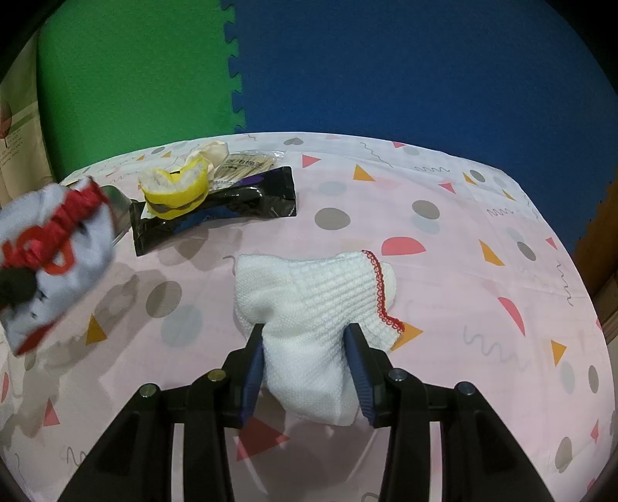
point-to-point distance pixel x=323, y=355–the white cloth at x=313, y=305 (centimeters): 2.4
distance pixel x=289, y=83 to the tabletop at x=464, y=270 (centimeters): 38.4
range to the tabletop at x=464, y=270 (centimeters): 16.3
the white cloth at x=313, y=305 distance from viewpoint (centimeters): 10.8
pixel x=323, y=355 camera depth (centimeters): 10.2
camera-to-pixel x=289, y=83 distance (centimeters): 31.6
